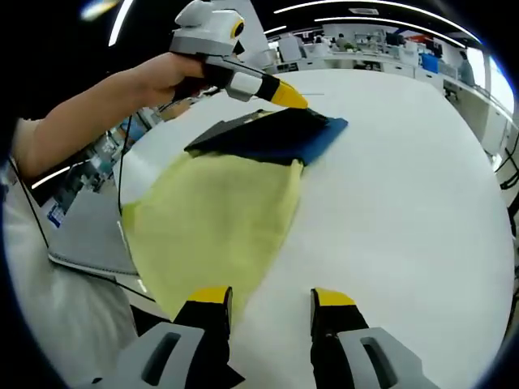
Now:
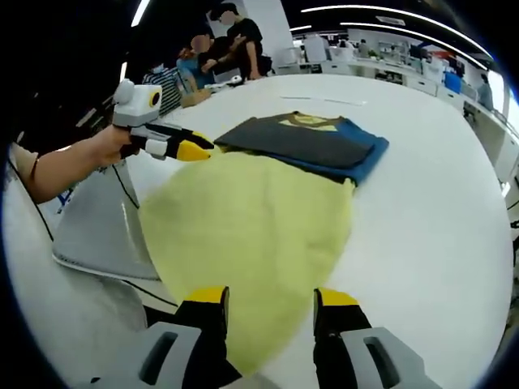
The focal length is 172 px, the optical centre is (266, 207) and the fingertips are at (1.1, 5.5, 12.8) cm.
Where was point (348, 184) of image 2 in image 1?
[295, 165]
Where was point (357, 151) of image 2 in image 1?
[310, 134]
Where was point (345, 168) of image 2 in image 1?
[294, 150]
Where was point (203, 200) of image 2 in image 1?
[177, 203]
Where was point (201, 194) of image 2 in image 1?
[175, 198]
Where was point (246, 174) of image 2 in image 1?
[210, 173]
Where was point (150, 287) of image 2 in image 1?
[130, 283]
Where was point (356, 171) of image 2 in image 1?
[305, 151]
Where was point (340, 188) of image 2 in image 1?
[287, 170]
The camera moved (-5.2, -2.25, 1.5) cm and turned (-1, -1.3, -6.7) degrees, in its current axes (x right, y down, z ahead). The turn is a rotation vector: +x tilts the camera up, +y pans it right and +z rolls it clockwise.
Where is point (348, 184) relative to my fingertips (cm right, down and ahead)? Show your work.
In image 1: (295, 165)
Lens distortion: too large to triangulate
Estimated depth ≈ 18.7 cm
Right of the camera ≈ 9.7 cm
Down from the camera ≈ -2.8 cm
Offset = (right, down, depth) - fingertips = (9.7, -2.8, 18.7) - (1.1, 5.5, 12.8) = (8.6, -8.3, 5.9) cm
If I closed now, would that point be between the fingertips? no
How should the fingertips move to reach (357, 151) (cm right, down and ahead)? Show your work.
In image 1: (310, 134)
Lens distortion: too large to triangulate
Estimated depth ≈ 22.5 cm
Right of the camera ≈ 13.8 cm
Down from the camera ≈ -8.6 cm
Offset = (right, down, depth) - fingertips = (13.8, -8.6, 22.5) - (1.1, 5.5, 12.8) = (12.7, -14.1, 9.7) cm
If I closed now, would that point be between the fingertips? no
